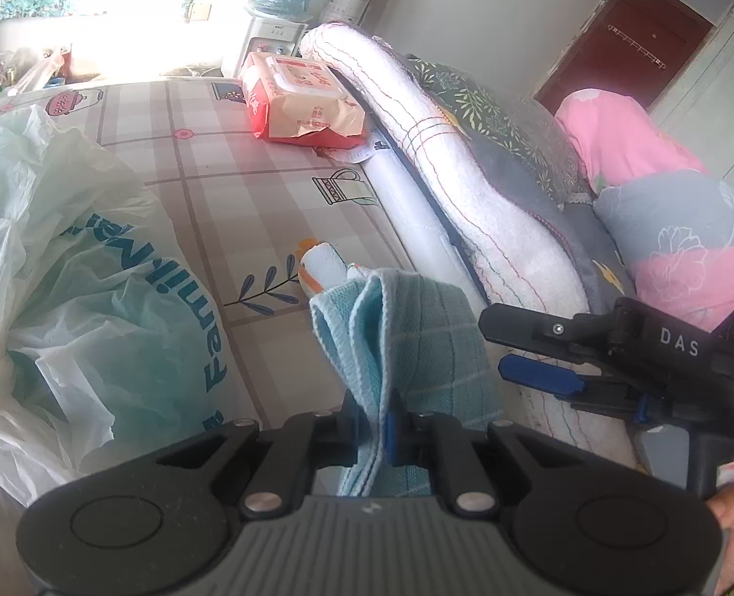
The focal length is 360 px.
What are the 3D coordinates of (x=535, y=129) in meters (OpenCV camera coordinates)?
(0.281, -0.286, 0.511)

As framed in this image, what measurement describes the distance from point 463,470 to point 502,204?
0.286 meters

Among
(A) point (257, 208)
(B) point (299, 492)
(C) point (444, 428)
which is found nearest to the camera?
(B) point (299, 492)

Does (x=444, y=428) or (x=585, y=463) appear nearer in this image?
(x=585, y=463)

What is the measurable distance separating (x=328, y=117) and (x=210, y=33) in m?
1.527

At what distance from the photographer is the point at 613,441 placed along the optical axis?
0.764 feet

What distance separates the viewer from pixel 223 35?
1257mm

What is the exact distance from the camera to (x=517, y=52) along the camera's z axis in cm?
190.3

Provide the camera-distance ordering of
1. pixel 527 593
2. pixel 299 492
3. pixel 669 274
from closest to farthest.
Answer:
pixel 527 593 → pixel 299 492 → pixel 669 274

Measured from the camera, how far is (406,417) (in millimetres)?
106

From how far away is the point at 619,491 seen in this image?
5.2cm

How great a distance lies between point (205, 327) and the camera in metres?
0.145

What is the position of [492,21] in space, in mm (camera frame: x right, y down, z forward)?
(758, -1714, 1632)

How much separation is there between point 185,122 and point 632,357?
0.411 meters

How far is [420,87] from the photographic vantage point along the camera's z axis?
0.342m

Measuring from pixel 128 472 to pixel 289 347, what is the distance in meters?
0.162

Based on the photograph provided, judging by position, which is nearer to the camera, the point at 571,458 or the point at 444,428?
the point at 571,458

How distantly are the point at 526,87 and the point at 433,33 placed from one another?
104.0cm

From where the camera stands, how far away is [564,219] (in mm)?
282

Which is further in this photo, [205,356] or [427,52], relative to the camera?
[427,52]

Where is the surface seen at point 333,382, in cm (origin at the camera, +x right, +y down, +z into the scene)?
(-2.1, 5.2, 21.9)

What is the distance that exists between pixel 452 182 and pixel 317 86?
0.594 ft

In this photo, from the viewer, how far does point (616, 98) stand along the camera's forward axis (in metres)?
0.533
